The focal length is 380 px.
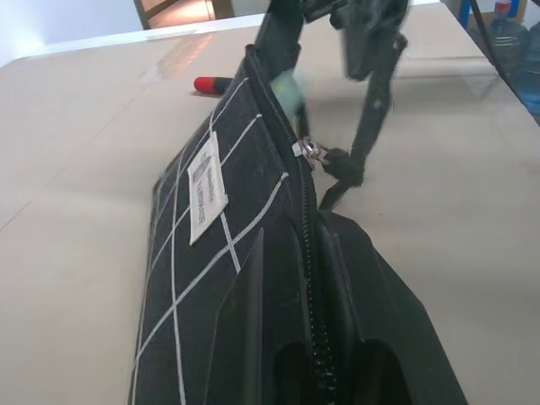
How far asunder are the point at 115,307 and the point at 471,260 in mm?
192

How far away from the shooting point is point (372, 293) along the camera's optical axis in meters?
0.064

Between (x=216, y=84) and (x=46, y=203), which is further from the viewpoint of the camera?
(x=216, y=84)

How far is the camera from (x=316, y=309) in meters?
0.066

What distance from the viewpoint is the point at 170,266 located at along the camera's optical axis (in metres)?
0.172

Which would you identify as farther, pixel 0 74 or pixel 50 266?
pixel 0 74

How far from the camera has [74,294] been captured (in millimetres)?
223

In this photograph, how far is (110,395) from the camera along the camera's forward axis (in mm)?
169

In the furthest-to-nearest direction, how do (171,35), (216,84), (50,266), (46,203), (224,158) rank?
1. (171,35)
2. (216,84)
3. (46,203)
4. (50,266)
5. (224,158)

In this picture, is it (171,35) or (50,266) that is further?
(171,35)

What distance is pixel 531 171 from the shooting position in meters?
0.230

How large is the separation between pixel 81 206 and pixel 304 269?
0.901 ft

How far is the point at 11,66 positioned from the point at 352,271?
0.947 metres

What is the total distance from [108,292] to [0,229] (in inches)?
5.66

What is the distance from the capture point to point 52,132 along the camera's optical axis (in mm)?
428

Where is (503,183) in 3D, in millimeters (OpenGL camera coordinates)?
(142, 12, -226)

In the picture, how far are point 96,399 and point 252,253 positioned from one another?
14.6 centimetres

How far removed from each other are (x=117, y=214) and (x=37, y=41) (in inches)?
30.68

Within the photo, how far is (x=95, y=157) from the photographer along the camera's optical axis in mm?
356

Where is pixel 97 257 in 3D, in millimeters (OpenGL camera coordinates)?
(-113, -36, -245)

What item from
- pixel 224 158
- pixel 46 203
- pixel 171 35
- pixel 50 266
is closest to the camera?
pixel 224 158

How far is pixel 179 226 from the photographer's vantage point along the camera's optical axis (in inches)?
7.24

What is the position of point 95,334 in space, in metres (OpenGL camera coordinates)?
(-0.093, -0.070, -0.198)
